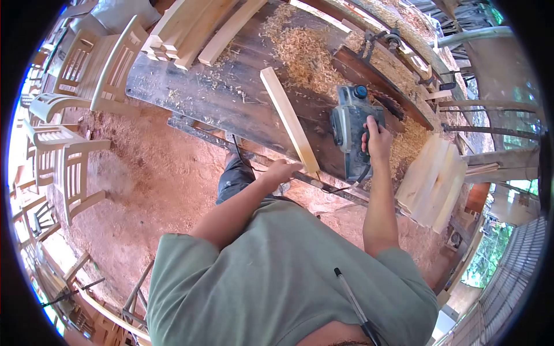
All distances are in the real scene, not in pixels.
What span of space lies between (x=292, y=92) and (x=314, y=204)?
1.028 metres

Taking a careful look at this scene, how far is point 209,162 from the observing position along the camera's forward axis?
1237 millimetres

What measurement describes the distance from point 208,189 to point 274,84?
102.6 centimetres

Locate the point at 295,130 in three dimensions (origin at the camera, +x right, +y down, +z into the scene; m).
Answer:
(0.043, -0.138, 0.539)

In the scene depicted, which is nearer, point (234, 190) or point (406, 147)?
point (234, 190)

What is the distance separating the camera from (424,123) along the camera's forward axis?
0.603m

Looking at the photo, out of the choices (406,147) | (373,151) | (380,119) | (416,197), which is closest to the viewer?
(373,151)

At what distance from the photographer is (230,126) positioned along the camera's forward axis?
0.558 meters

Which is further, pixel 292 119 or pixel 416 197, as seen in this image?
pixel 416 197

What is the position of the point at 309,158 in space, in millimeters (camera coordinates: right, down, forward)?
(91, -52, 567)

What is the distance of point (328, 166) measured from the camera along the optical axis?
63.7 centimetres

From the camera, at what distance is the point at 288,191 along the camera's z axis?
1.374 meters

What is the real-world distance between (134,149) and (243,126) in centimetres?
119.3

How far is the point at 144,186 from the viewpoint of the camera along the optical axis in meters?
1.141

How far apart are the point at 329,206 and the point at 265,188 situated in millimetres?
1093

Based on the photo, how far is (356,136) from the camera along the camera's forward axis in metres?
0.505

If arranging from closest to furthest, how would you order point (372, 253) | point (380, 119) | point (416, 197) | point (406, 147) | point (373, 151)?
point (372, 253), point (373, 151), point (380, 119), point (416, 197), point (406, 147)

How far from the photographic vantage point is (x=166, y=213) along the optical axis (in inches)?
48.23

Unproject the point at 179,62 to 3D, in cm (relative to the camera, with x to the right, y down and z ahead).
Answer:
(-34.2, -37.8, 43.3)

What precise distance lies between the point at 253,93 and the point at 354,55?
388 mm

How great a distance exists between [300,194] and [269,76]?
103.1cm

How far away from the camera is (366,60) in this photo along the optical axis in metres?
0.568
